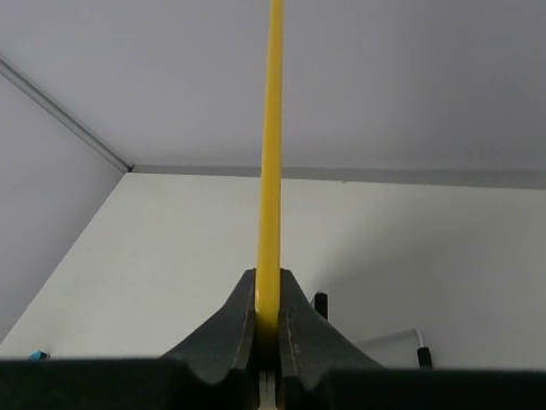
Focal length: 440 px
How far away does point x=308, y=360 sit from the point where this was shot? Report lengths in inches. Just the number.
3.0
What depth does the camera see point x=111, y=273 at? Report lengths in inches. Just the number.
31.8
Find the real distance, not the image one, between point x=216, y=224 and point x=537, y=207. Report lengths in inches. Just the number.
17.4
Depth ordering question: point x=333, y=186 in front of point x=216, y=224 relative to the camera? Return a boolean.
true
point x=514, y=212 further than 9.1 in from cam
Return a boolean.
true
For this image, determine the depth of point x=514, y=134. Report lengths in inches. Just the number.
15.3
